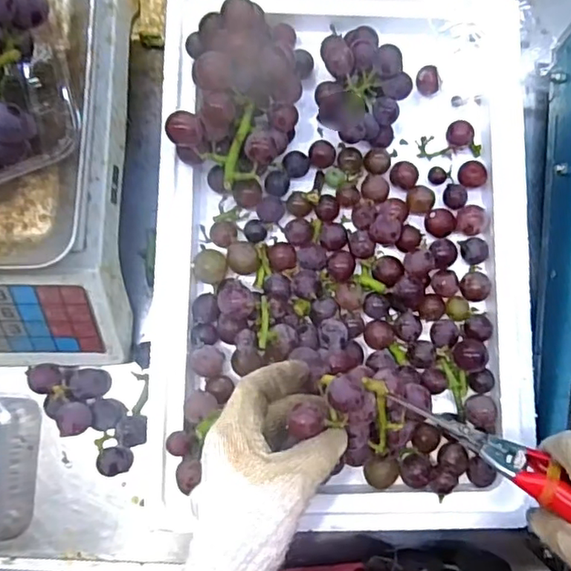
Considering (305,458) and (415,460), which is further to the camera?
(415,460)

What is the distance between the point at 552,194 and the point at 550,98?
99mm

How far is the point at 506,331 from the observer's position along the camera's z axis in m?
0.446

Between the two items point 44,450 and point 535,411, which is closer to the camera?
point 535,411

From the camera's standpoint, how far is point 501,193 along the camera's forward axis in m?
0.459

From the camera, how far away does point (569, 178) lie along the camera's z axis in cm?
43.2

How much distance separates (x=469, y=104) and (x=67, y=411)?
426 mm

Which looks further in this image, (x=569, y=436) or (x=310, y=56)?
(x=310, y=56)

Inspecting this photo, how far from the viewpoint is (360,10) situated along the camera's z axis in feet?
1.625

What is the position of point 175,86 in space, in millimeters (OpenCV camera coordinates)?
(-91, -165, 476)

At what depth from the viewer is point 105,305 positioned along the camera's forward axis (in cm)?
43.6

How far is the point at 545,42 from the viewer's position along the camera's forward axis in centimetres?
52.0

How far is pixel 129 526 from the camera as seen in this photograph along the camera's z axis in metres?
0.476

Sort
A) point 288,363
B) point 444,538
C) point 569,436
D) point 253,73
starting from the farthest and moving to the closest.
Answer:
point 444,538, point 253,73, point 288,363, point 569,436

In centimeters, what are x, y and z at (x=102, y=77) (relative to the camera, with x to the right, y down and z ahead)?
(-13.7, -15.6, 43.6)

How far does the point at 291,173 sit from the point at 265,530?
28.2 cm

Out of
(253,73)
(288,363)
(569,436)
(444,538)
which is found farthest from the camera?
(444,538)

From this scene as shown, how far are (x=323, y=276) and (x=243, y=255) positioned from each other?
6.8 centimetres

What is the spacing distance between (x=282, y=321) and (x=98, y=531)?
0.232 m

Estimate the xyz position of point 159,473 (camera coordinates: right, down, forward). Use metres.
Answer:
(-0.093, 0.141, 0.433)

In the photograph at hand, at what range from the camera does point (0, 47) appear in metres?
0.356

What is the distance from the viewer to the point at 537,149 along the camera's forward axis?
0.517 metres

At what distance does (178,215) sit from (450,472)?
29.3cm
